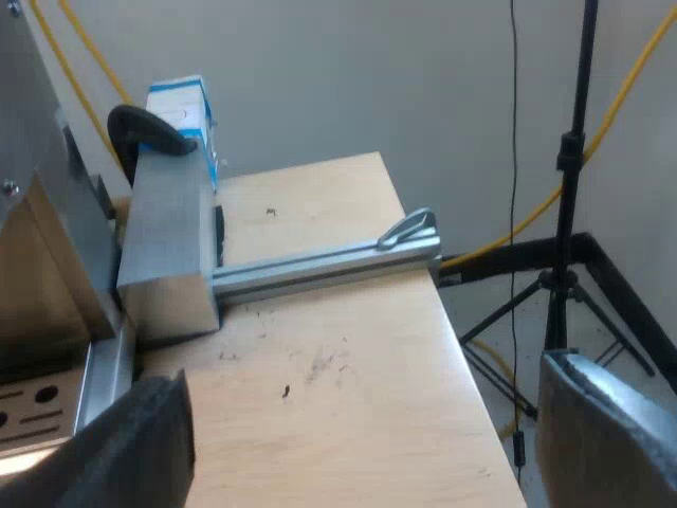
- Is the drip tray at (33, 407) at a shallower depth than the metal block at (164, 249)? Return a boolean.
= True
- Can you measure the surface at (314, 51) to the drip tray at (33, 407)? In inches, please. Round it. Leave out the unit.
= 39
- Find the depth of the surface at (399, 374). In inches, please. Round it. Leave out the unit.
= 23
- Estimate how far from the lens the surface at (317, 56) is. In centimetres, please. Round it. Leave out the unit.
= 132
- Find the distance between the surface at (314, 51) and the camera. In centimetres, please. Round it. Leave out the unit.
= 132
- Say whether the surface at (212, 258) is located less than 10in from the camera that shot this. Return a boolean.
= False
